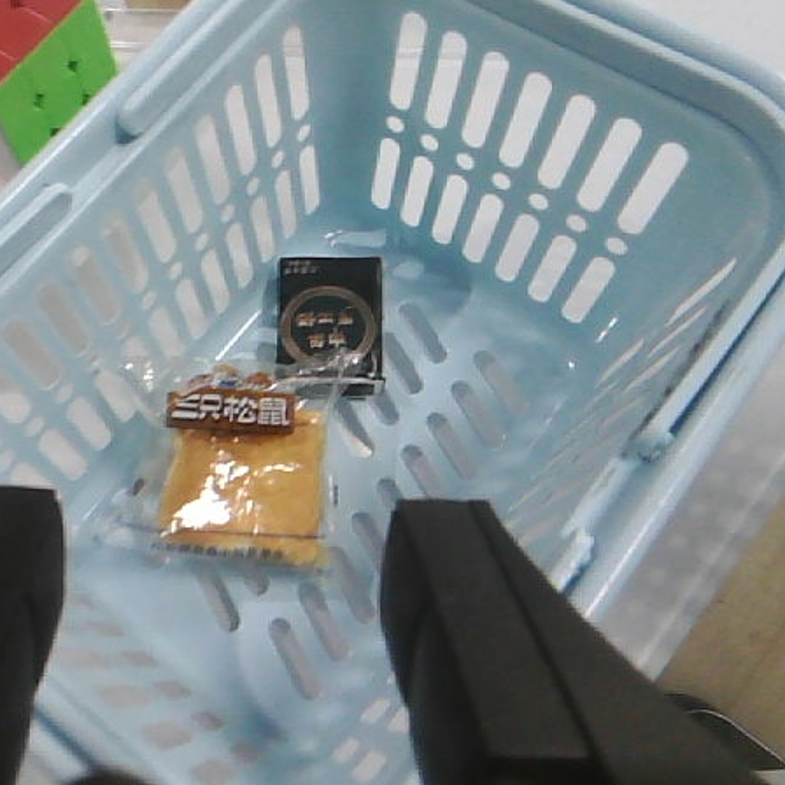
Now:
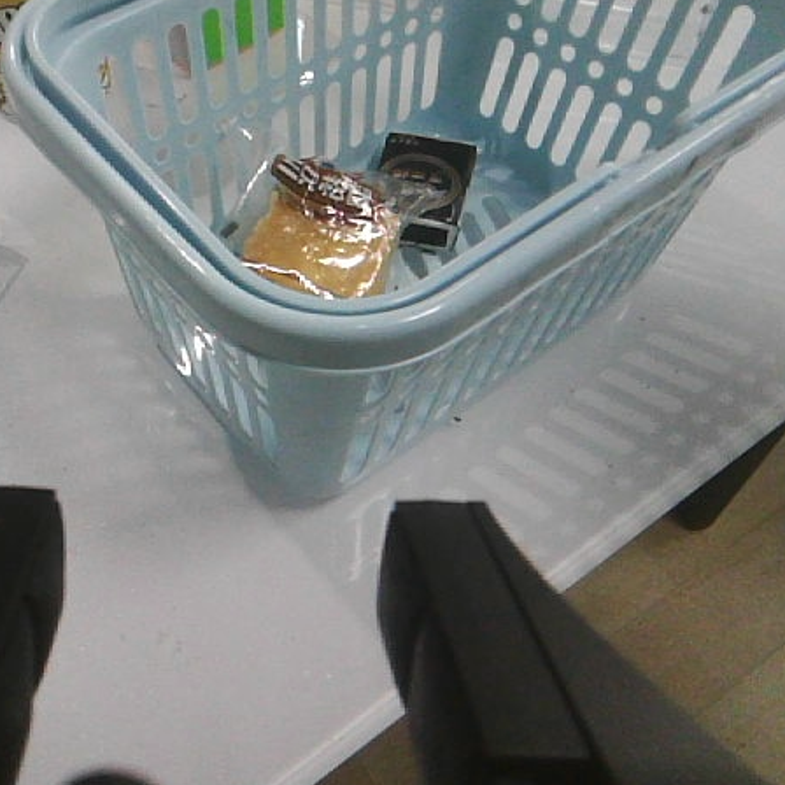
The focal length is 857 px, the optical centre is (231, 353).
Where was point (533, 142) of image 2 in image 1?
[441, 238]
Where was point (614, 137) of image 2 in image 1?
[534, 246]
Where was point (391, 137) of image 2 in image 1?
[284, 265]
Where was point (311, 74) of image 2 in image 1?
[179, 264]
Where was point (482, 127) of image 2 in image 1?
[380, 217]
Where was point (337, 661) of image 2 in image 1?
out of view
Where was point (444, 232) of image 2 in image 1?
[370, 385]
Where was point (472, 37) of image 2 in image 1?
[348, 137]
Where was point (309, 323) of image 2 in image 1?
out of view
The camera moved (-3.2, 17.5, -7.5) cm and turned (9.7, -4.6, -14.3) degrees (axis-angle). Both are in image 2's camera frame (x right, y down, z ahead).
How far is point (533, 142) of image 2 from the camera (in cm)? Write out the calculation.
Same point in image 1: (441, 238)
Lens distortion: small
Corrected for the turn = (441, 238) rotated by (-9.7, 4.6, 14.3) degrees = (519, 447)
Shift in y = 447 - 142 = 305 px
Pixels from centre = 447 - 353 = 94 px
Depth = (focal length × move down - pixels from centre × move ahead) / shift = (857 × 17.5 - 94 × (-7.5)) / 305 = (14997.5 - (-705)) / 305 = 15702.5 / 305 = 51.5 cm
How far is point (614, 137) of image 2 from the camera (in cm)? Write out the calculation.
Same point in image 1: (534, 246)
Lens distortion: small
Corrected for the turn = (534, 246) rotated by (-9.7, 4.6, 14.3) degrees = (613, 479)
Shift in y = 479 - 137 = 342 px
Pixels from centre = 479 - 353 = 126 px
Depth = (focal length × move down - pixels from centre × move ahead) / shift = (857 × 17.5 - 126 × (-7.5)) / 342 = (14997.5 - (-945)) / 342 = 15942.5 / 342 = 46.6 cm
